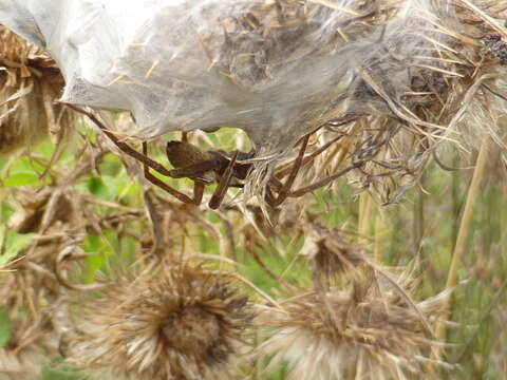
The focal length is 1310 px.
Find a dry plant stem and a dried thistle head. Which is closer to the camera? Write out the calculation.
Dry plant stem: pixel (463, 232), depth ≈ 30.1 cm
Dried thistle head: pixel (332, 252), depth ≈ 27.2 cm
Comparison: 27.2 < 30.1
Closer: dried thistle head
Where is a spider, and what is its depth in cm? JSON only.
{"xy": [220, 168], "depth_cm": 19.1}
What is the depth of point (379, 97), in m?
0.185
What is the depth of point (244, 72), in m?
0.174
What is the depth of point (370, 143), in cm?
19.8
